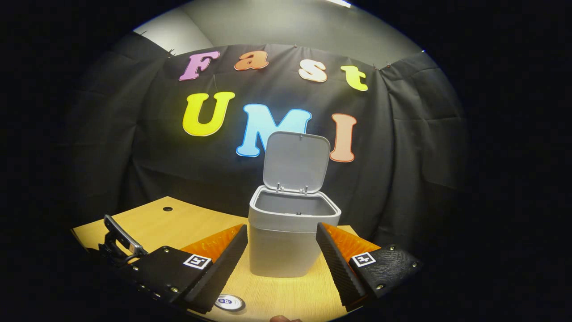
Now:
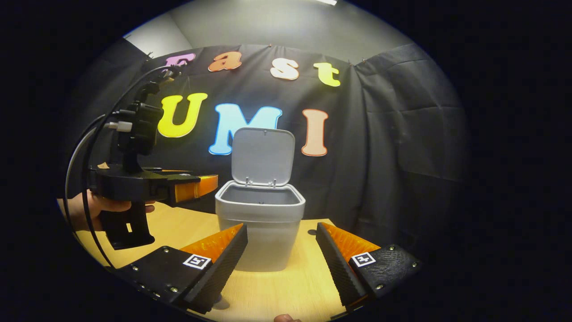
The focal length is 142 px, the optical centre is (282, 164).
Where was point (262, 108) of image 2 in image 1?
[291, 111]
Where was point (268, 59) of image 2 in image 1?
[295, 60]
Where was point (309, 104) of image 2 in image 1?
[338, 108]
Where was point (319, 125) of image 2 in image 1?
[347, 130]
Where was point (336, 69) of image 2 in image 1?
[363, 73]
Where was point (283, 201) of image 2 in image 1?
[314, 210]
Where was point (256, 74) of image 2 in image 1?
[284, 74]
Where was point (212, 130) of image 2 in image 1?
[240, 130]
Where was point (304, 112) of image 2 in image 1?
[334, 116]
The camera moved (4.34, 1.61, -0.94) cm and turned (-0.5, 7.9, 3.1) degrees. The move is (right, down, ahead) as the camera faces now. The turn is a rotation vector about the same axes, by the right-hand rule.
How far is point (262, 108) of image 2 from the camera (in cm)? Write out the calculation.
Same point in image 1: (291, 111)
Lens distortion: too large to triangulate
Estimated depth ≈ 67.9 cm
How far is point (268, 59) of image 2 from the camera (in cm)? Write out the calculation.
Same point in image 1: (295, 60)
Lens distortion: too large to triangulate
Estimated depth ≈ 68.2 cm
